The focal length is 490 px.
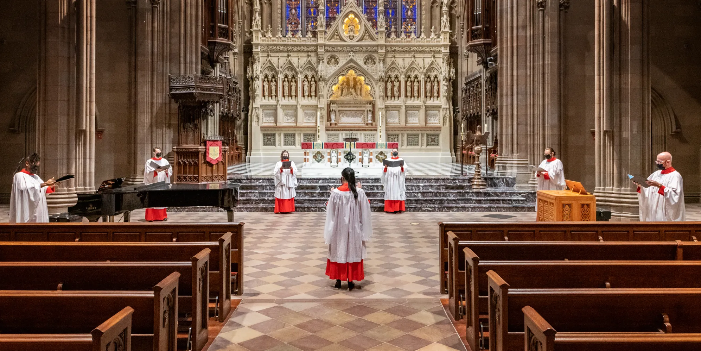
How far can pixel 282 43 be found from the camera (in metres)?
25.9

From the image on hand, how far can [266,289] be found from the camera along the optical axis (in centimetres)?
616

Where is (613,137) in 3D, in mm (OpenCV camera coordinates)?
(5604, -802, 10451)

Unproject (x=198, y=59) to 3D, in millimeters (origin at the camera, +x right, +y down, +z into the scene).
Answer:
(-4986, -3808, 16079)

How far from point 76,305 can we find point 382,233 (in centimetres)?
747

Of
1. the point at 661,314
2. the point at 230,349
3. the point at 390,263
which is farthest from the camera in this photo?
the point at 390,263

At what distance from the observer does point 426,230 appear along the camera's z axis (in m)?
10.4

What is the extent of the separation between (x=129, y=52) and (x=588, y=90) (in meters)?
13.3

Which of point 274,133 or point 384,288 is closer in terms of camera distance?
point 384,288

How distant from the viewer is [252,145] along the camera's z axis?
26.1 meters

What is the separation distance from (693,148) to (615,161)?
238 inches

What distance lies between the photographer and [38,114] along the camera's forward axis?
10369 millimetres

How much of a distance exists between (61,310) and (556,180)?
10129mm

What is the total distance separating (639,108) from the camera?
10326 mm

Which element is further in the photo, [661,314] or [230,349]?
[230,349]

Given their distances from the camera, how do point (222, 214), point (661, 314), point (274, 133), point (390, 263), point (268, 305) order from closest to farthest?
1. point (661, 314)
2. point (268, 305)
3. point (390, 263)
4. point (222, 214)
5. point (274, 133)

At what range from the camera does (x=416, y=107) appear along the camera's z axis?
86.7 feet

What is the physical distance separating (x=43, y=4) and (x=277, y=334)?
9.71 meters

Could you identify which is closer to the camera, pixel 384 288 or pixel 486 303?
pixel 486 303

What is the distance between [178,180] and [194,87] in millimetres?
2680

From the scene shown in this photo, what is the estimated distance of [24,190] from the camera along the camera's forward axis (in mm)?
7392

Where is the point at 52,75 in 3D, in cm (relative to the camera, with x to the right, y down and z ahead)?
(-630, -210, 1035)

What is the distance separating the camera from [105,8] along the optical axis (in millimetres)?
14173
